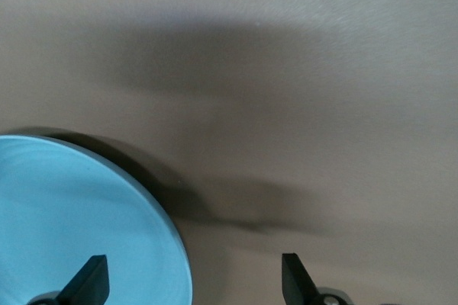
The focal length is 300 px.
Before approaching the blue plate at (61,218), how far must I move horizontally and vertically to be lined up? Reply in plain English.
The horizontal and vertical correction to target the blue plate at (61,218) is 102 millimetres left and 4 millimetres up.

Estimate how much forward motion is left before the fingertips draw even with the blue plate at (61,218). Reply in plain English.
The remaining forward travel before the fingers are even with the blue plate at (61,218) is 53 millimetres.

